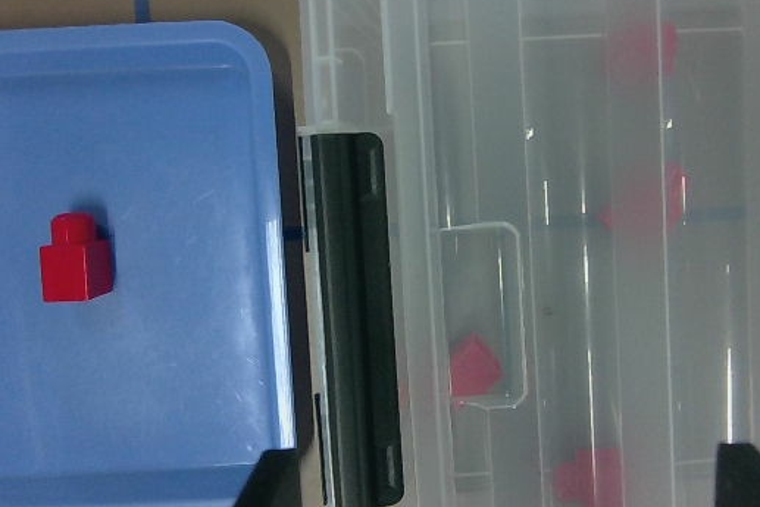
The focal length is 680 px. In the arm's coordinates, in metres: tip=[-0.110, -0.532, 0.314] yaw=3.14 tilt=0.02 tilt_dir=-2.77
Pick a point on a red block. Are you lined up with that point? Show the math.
Red block: at (75, 260)
Going straight down, the gripper lands at: (462, 252)
Offset right in the image ≈ -0.253 m
Offset up in the image ≈ 0.004 m
Image right, in the arm's axes = (cos(yaw), sin(yaw)) = (cos(3.14), sin(3.14)) = (-1.000, 0.002)
Image up, in the arm's axes = (-sin(yaw), cos(yaw)) = (-0.002, -1.000)
Move = offset right · image right + offset up · image up = -0.253 · (-1.000, 0.002) + 0.004 · (-0.002, -1.000) = (0.253, -0.005) m
Target = tip + move = (-0.110, -0.532) + (0.253, -0.005) = (0.143, -0.537) m
Distance to move = √(0.253² + (-0.005)²) = 0.253 m
Lined up (within 0.02 m)? 0.253 ≥ 0.02, so no
